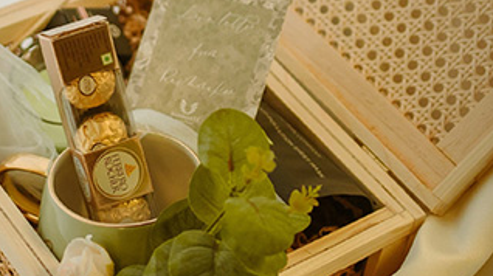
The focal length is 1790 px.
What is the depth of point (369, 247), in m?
1.034
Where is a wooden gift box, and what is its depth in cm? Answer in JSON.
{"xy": [369, 39], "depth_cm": 112.2}
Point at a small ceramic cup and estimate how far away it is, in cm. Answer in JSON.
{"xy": [68, 202], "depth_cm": 100.3}
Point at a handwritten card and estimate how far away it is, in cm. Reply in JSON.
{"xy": [206, 47], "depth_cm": 109.6}
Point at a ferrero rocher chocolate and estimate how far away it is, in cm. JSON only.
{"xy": [96, 120], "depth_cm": 98.7}
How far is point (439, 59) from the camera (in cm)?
109.4
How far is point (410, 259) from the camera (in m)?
1.052
